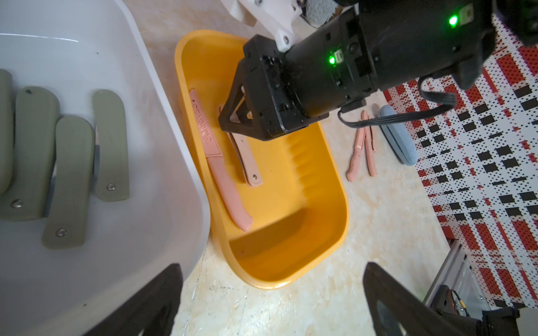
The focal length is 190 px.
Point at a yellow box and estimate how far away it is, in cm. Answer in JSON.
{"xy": [291, 232], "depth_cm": 25.1}
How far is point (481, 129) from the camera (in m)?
0.48
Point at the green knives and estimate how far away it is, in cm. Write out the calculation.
Position in the image: (70, 180)
Edge pixels: (62, 249), (78, 116)
Span in pixels = √((78 - 62)² + (249 - 116)²) = 134 px
Real span ≈ 9.9 cm
Depth = focal length · real span / span in pixels = 190 · 9.9 / 134 = 14.0 cm
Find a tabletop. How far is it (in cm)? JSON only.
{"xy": [378, 232], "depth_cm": 35.5}
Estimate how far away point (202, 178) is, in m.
0.15
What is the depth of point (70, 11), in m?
0.16
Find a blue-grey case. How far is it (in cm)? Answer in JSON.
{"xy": [398, 136], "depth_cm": 46.4}
